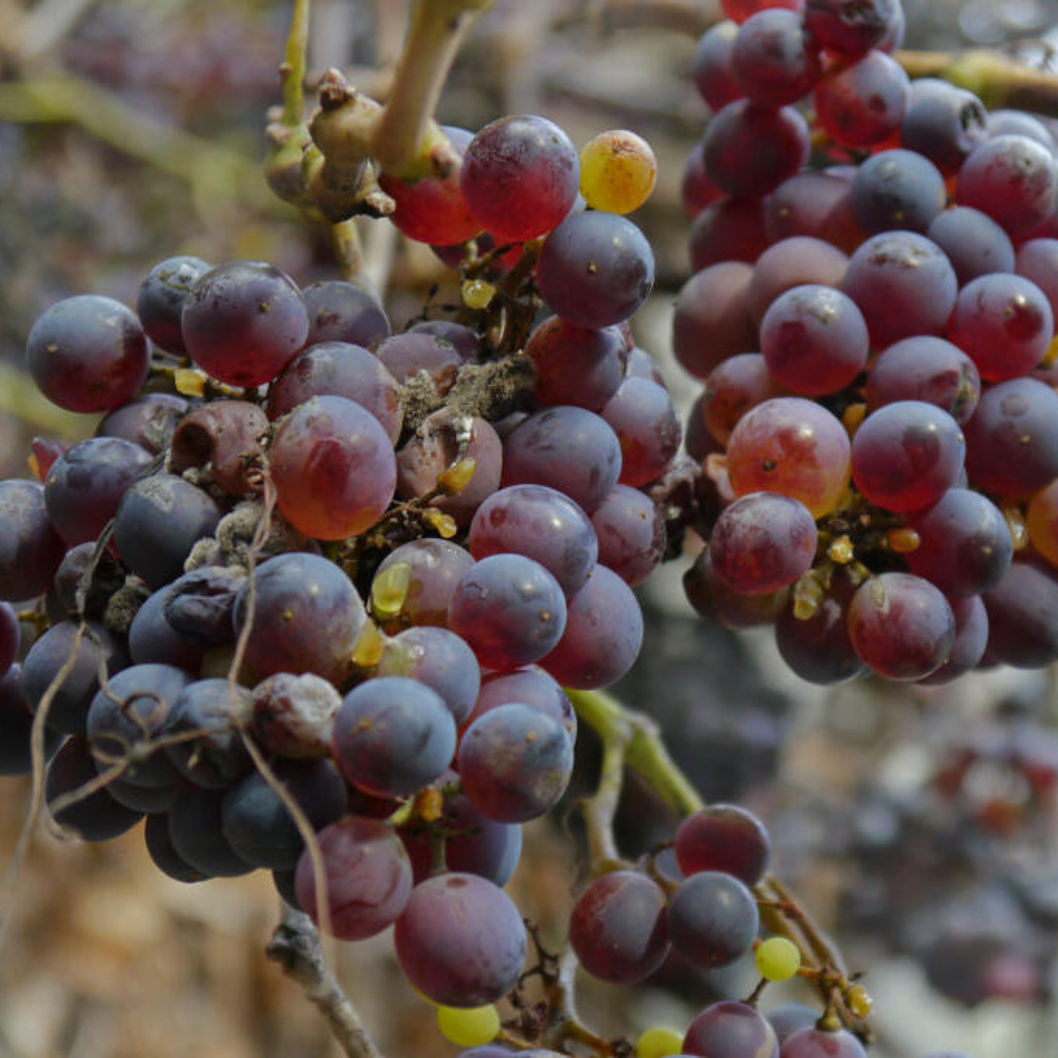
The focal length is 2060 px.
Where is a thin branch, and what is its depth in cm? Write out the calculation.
Pixel: (691, 801)
Edge pixels: (573, 689), (852, 1016)
Size in the image = sqrt((852 - 573)**2 + (1016 - 689)**2) = 430 px
Physical size ~ 6.0 cm
Depth = focal length * physical size / size in the image = 2060 * 6.0 / 430 = 28.7 cm
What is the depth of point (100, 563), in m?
0.225
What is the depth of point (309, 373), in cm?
22.5
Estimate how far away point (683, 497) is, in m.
0.259
